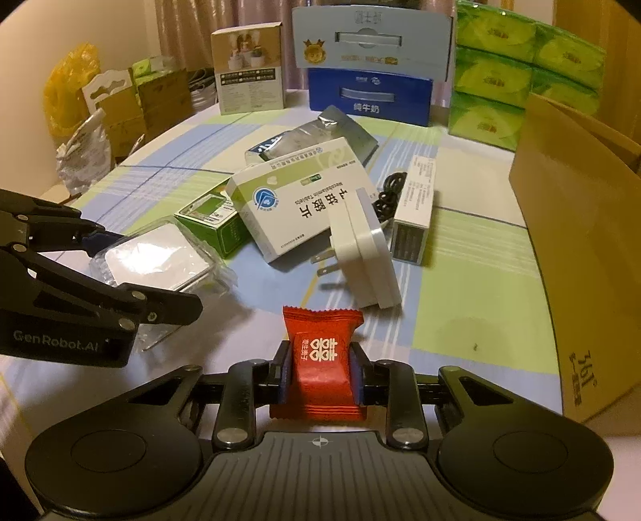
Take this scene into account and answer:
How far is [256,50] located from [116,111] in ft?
2.780

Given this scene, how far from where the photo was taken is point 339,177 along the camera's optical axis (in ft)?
0.802

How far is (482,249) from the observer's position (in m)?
0.235

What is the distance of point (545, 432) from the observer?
4.8cm

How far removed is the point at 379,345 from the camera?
17.5 cm

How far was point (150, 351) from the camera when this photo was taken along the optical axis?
0.171 metres

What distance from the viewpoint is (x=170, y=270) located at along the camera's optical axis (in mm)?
155

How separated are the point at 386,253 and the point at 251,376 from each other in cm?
9.5

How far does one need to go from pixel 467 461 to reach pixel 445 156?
1.328 ft

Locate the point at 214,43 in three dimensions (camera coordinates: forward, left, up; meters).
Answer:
(0.403, 0.194, 0.431)

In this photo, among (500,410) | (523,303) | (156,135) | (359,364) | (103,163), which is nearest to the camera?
(500,410)

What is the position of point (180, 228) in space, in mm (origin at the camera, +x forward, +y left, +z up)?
(178, 90, 32)

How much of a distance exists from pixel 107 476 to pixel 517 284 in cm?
26.4

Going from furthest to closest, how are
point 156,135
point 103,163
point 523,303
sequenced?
point 156,135
point 103,163
point 523,303

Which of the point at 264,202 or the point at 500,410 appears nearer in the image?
the point at 500,410

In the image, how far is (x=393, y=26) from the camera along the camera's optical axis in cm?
34.0

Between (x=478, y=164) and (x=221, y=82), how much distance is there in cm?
47.6

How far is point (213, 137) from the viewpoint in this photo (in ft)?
1.427

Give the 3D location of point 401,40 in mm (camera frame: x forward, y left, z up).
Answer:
(353, -131, 378)

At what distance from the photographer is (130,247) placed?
15.9 cm

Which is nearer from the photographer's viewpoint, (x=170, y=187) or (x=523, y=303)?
(x=523, y=303)

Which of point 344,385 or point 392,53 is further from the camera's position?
point 392,53

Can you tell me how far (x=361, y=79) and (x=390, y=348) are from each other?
461 millimetres
